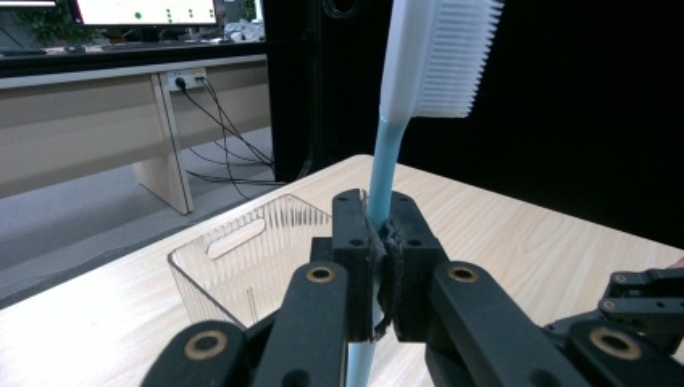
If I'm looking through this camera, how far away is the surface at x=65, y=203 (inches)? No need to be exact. 66
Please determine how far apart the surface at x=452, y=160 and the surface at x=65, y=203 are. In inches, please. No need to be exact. 71
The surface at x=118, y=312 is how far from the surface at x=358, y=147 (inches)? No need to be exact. 45
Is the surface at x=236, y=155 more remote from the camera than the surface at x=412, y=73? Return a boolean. True
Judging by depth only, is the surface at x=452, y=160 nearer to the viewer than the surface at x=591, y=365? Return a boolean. False
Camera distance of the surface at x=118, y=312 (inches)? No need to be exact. 13
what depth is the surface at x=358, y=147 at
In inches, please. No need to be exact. 55
